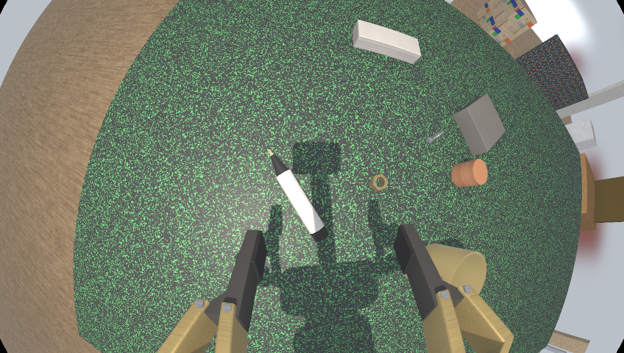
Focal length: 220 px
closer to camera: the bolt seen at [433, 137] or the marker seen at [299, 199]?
the marker

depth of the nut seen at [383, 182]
0.270 m

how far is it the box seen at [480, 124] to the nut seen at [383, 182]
0.207 m

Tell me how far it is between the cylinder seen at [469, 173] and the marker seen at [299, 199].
0.244 m

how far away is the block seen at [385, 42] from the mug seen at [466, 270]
0.356 m

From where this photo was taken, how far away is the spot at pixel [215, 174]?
0.243 m

